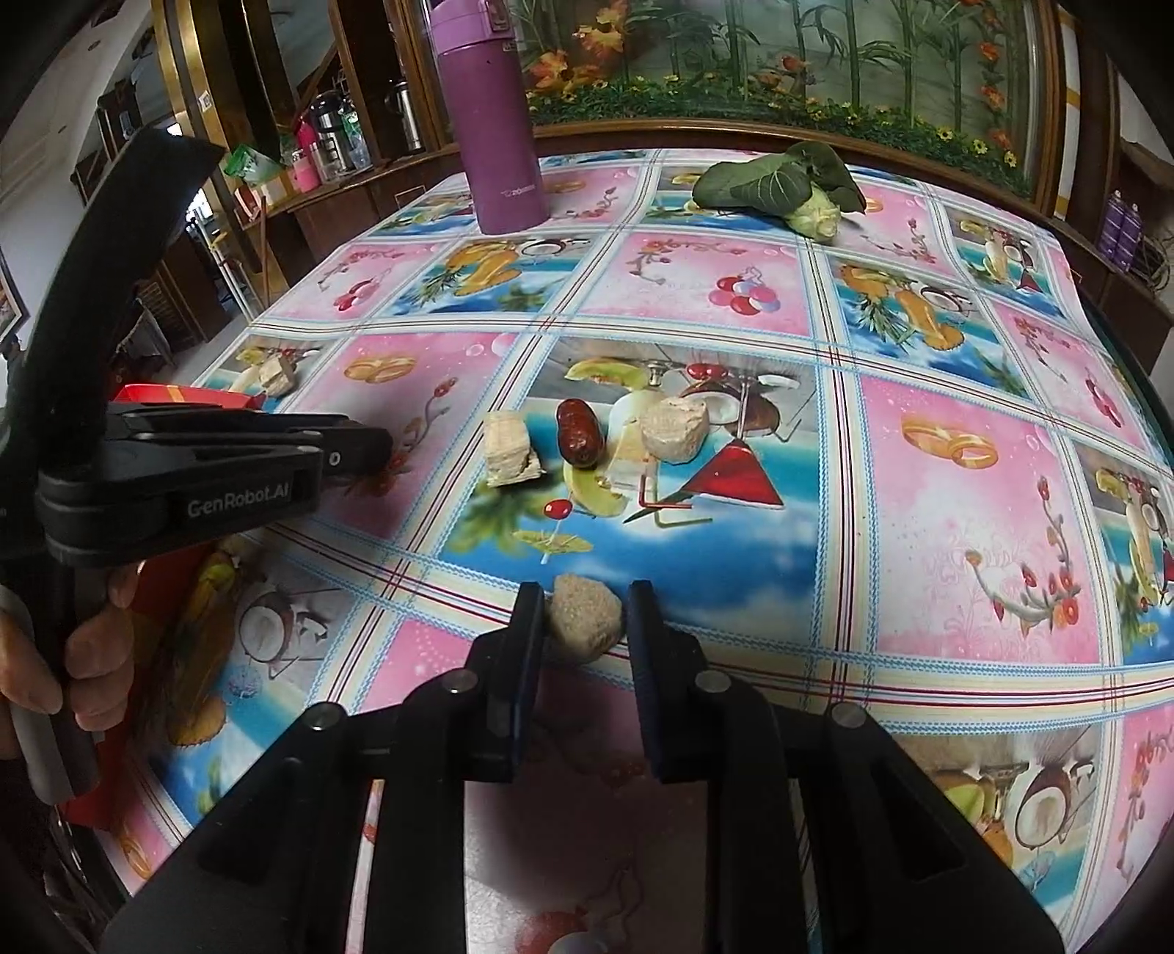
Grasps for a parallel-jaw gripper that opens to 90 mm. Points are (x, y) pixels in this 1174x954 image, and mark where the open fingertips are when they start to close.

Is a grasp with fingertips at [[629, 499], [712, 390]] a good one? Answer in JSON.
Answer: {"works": true}

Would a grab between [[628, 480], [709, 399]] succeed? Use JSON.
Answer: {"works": true}

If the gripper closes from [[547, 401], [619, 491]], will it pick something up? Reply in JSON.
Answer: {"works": true}

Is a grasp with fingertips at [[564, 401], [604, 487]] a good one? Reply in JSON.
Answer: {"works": true}

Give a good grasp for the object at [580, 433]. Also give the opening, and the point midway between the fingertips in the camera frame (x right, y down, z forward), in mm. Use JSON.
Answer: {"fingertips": [[548, 416], [619, 470]], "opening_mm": 41, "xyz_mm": [0, -16, 167]}

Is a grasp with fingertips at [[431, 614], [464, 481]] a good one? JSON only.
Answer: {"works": false, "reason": "misses"}

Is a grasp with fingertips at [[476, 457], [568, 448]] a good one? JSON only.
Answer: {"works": true}

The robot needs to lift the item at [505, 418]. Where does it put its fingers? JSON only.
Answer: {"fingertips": [[470, 470], [572, 459]]}

